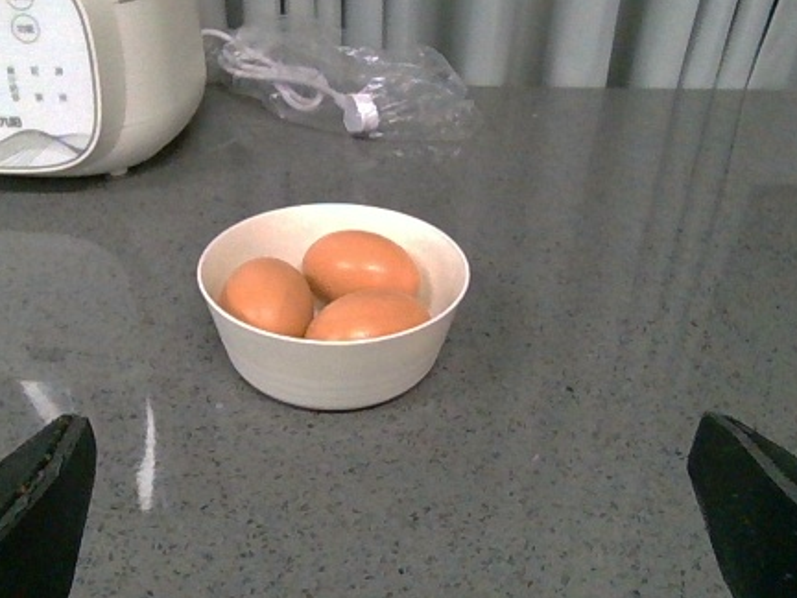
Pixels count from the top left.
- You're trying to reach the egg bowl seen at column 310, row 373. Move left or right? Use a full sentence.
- Aligning the TCP with the egg bowl seen at column 310, row 373 requires a shift to the left.
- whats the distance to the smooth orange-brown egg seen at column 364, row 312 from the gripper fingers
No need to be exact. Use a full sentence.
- The separation between the fingertips and the smooth orange-brown egg seen at column 364, row 312 measures 8 inches.
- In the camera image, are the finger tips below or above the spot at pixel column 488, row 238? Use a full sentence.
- In the camera image, the finger tips are below the spot at pixel column 488, row 238.
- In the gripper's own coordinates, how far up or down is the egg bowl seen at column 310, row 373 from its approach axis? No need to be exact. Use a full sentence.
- The TCP, moving up or down in the end effector's frame to center on the egg bowl seen at column 310, row 373, needs to go 4 inches down.
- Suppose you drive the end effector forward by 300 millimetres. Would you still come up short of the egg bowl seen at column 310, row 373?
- nope
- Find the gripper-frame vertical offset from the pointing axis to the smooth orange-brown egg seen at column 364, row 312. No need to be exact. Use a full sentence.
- The up/down offset of the smooth orange-brown egg seen at column 364, row 312 from the tool axis, in the gripper frame, is 4 inches down.
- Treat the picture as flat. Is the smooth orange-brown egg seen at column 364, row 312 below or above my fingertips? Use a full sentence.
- In the picture, the smooth orange-brown egg seen at column 364, row 312 is above the fingertips.
